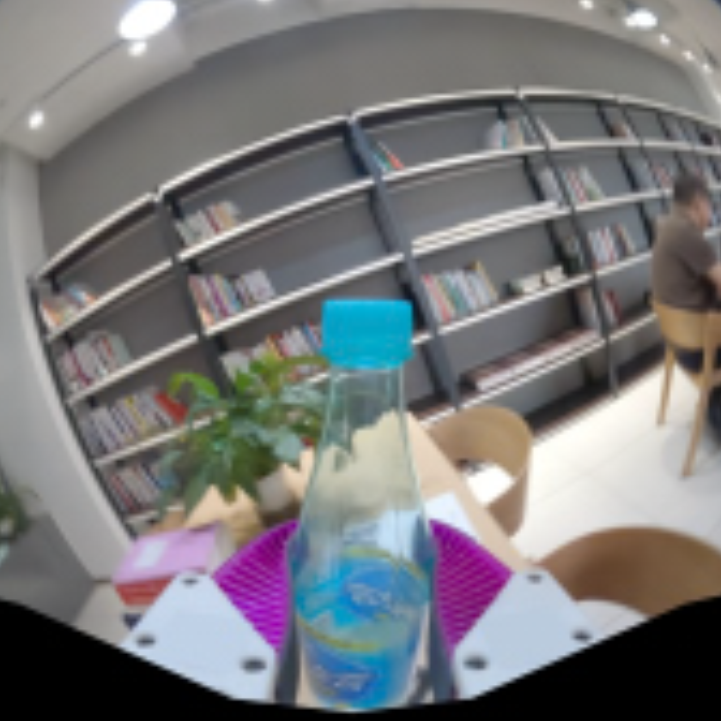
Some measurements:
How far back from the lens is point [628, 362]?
Roughly 2.28 meters.
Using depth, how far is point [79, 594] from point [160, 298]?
Roughly 2.13 meters.
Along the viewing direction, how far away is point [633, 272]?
Roughly 2.19 meters.
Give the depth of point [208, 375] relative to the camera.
Roughly 2.03 meters.
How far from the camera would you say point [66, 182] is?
Roughly 1.79 meters.
